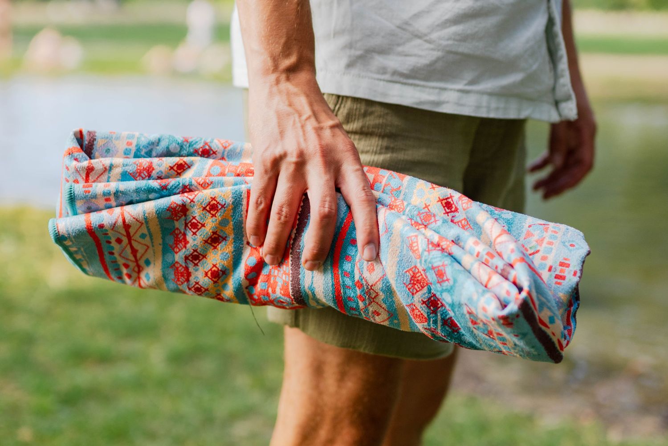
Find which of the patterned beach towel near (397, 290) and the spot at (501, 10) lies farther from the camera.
the spot at (501, 10)
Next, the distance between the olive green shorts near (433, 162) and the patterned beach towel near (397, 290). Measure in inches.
8.7 inches
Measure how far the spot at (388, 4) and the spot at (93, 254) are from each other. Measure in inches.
15.6 inches
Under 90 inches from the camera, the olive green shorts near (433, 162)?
yes
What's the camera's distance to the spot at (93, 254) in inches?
41.2 inches
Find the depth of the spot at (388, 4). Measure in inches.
42.8 inches
